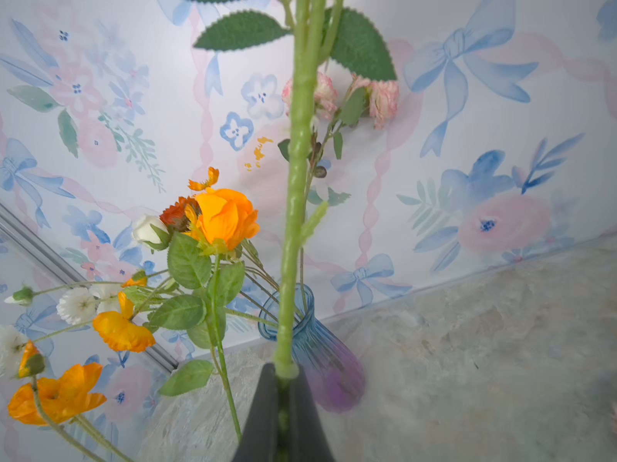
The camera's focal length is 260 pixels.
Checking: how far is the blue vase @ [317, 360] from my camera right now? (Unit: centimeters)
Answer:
43.8 centimeters.
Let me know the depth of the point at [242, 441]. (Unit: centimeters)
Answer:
6.2 centimeters.
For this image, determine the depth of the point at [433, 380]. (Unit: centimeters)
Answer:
45.0 centimeters.
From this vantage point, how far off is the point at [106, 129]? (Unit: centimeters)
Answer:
46.7 centimeters.
